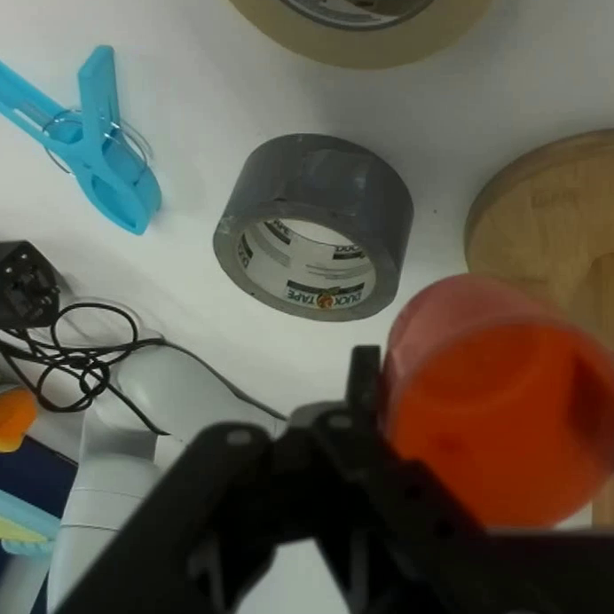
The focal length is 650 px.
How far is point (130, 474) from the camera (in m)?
0.516
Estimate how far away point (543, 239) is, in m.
0.329
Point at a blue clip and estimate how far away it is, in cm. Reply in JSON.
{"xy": [98, 147], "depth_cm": 34.2}
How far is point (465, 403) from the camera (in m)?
0.175
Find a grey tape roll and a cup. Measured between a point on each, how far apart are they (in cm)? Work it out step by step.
Grey tape roll: pixel (320, 181), depth: about 31.0 cm
Cup: pixel (509, 422), depth: about 17.0 cm
Gap across the image: about 10.5 cm
Depth gap = 31.0 - 17.0 = 14.0 cm
Distance = sqrt(gap across the image^2 + depth gap^2) = sqrt(10.5^2 + 14.0^2) = 17.5 cm
